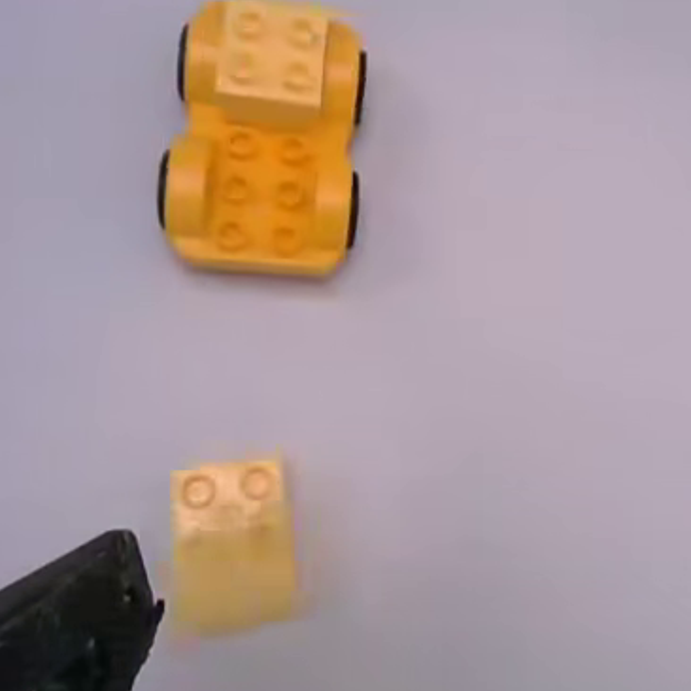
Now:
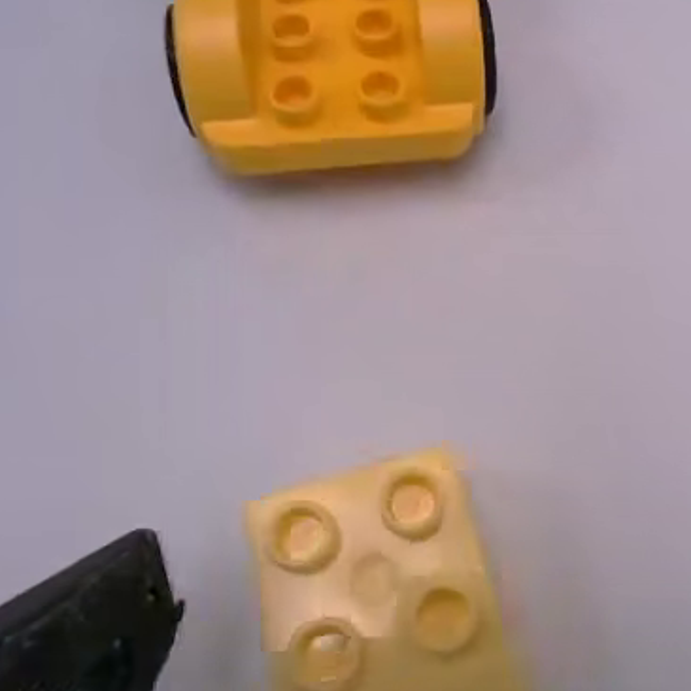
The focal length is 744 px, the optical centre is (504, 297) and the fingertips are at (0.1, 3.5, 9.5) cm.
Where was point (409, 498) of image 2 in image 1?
[255, 479]
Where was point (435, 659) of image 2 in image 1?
[254, 558]
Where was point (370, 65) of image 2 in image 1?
[281, 219]
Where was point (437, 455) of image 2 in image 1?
[275, 461]
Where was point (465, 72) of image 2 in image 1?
[336, 232]
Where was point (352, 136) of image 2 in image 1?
[262, 261]
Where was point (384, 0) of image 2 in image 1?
[298, 170]
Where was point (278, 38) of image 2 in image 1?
[228, 192]
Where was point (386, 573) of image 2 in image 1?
[236, 513]
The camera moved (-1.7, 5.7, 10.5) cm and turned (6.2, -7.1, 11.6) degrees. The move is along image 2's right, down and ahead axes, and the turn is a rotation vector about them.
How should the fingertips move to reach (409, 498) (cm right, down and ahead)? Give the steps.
Same point in image 1: (255, 479)
Lens distortion: small
Corrected for the turn = (255, 479) rotated by (-6.2, 7.1, -11.6) degrees = (396, 598)
Disparity in y = 598 - 498 = 100 px
Pixels from centre = 598 - 297 = 301 px
Depth = (focal length · move down - pixels from centre · move ahead) / disparity = (744 · 5.7 - 301 · 10.5) / 100 = (4240.8 - 3160.5) / 100 = 1080.3 / 100 = 10.8 cm
Right of the camera = (x - centre x) · depth / focal length = (409 - 504) · 10.8 / 744 = -1.4 cm
Down from the camera = (y - centre y) · depth / focal length = (498 - 297) · 10.8 / 744 = 2.9 cm
From the fingertips = (right, down, depth) - fingertips = (-1.4, 2.9, 10.8) - (0.1, 3.5, 9.5) = (-1.5, -0.6, 1.3) cm
Between the fingers? maybe
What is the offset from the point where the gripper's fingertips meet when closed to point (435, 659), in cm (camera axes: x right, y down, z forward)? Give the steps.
Same point in image 1: (254, 558)
Lens distortion: small
Corrected for the turn = (254, 558) rotated by (-6.2, 7.1, -11.6) degrees = (409, 680)
Disparity in x = 409 - 435 = -26 px
Pixels from centre = 409 - 504 = -95 px
Depth = (focal length · move right - pixels from centre · move ahead) / disparity = (744 · (-1.7) - (-95) · 10.5) / (-26) = (-1264.8 - (-997.5)) / (-26) = -267.3 / (-26) = 10.3 cm
Right of the camera = (x - centre x) · depth / focal length = (435 - 504) · 10.3 / 744 = -1.0 cm
Down from the camera = (y - centre y) · depth / focal length = (659 - 297) · 10.3 / 744 = 5.0 cm
From the fingertips = (right, down, depth) - fingertips = (-1.0, 5.0, 10.3) - (0.1, 3.5, 9.5) = (-1.1, 1.5, 0.8) cm
Between the fingers? maybe
